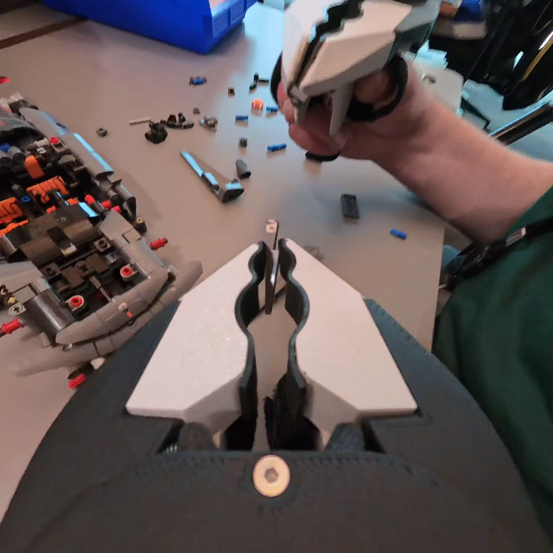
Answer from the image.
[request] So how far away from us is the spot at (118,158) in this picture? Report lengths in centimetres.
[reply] around 28.9 cm
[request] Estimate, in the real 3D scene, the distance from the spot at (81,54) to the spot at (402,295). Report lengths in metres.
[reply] around 0.501 m
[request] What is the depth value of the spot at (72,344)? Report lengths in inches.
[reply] around 6.2 in
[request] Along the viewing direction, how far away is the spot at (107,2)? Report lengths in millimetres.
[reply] around 412 mm
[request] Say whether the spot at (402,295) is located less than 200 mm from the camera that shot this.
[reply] no
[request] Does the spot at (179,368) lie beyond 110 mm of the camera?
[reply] no
